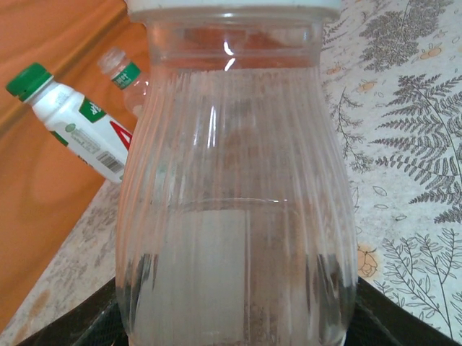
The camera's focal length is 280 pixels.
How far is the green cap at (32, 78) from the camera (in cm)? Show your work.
Actual size: about 3.9 cm
Opposite edges: (13, 95), (45, 69)
Apparent size = sqrt((45 - 13)^2 + (95 - 69)^2) = 41 px
Depth = focal length * actual size / apparent size = 280 * 3.9 / 41 = 26.6 cm
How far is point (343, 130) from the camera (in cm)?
26.1
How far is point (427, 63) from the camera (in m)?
0.251
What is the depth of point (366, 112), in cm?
25.7
